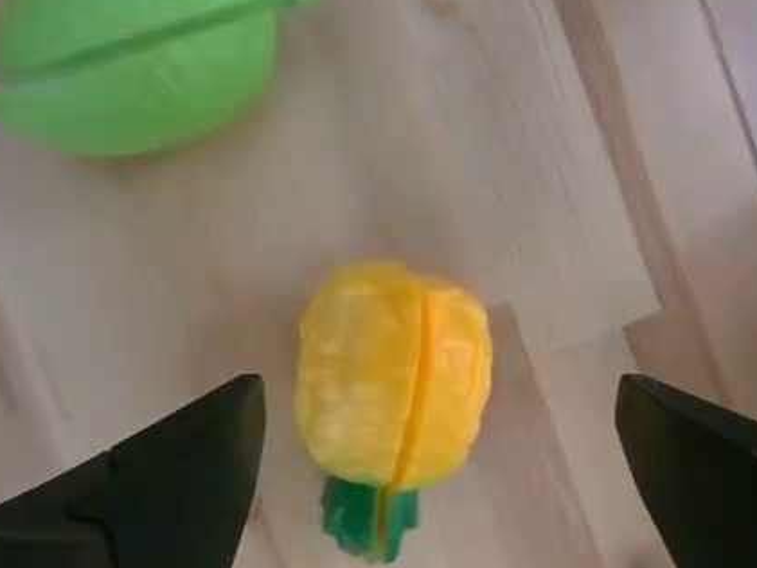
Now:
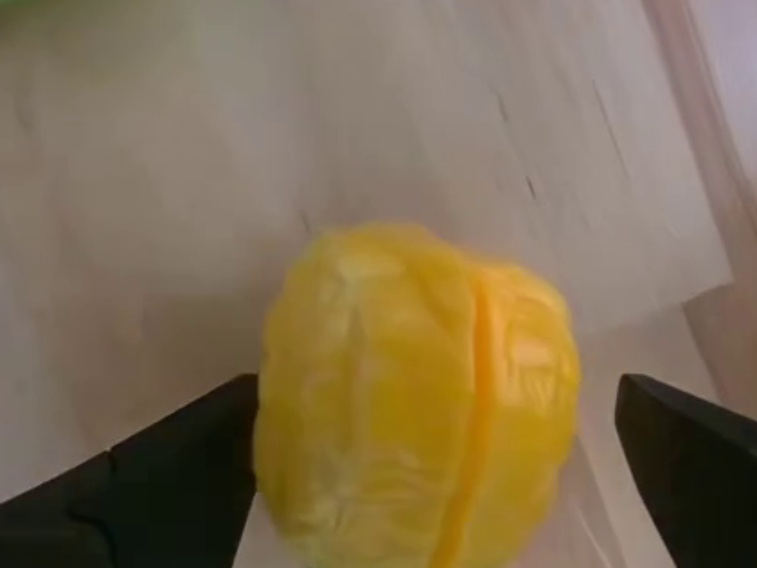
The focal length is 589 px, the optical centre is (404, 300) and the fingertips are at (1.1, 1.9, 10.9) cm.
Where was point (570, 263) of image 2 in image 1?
[545, 297]
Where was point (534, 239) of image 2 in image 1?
[519, 279]
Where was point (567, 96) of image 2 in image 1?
[542, 180]
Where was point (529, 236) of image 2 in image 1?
[514, 272]
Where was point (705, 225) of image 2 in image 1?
[640, 274]
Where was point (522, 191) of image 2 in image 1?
[508, 242]
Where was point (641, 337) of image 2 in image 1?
[596, 349]
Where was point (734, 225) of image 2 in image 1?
[661, 274]
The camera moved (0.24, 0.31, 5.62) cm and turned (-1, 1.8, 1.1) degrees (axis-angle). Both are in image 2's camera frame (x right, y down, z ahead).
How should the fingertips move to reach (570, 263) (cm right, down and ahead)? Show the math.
Same point in image 1: (545, 297)
Lens distortion: small
With the camera's turn undone = (545, 297) rotated by (1, -1.8, -1.1) degrees = (525, 284)
Parallax in x = 525 - 570 = -45 px
Pixels from centre = 525 - 404 = 121 px
Depth = (focal length · move right - pixels from centre · move ahead) / parallax = (589 · 0.24 - 121 · 5.62) / (-45) = (141.36 - 680.02) / (-45) = -538.66 / (-45) = 12.0 cm
Right of the camera = (x - centre x) · depth / focal length = (570 - 404) · 12.0 / 589 = 3.4 cm
Down from the camera = (y - centre y) · depth / focal length = (263 - 300) · 12.0 / 589 = -0.8 cm
From the fingertips = (right, down, depth) - fingertips = (3.4, -0.8, 12.0) - (1.1, 1.9, 10.9) = (2.3, -2.7, 1.1) cm
Would the fingertips close on that exact spot? no
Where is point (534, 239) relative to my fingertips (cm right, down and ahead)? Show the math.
Same point in image 1: (519, 279)
Lens distortion: small
With the camera's turn undone = (519, 279) rotated by (1, -1.8, -1.1) degrees = (499, 267)
Parallax in x = 499 - 534 = -35 px
Pixels from centre = 499 - 404 = 95 px
Depth = (focal length · move right - pixels from centre · move ahead) / parallax = (589 · 0.24 - 95 · 5.62) / (-35) = (141.36 - 533.9) / (-35) = -392.54 / (-35) = 11.2 cm
Right of the camera = (x - centre x) · depth / focal length = (534 - 404) · 11.2 / 589 = 2.5 cm
Down from the camera = (y - centre y) · depth / focal length = (239 - 300) · 11.2 / 589 = -1.2 cm
From the fingertips = (right, down, depth) - fingertips = (2.5, -1.2, 11.2) - (1.1, 1.9, 10.9) = (1.4, -3.1, 0.3) cm
Would the fingertips close on that exact spot? no
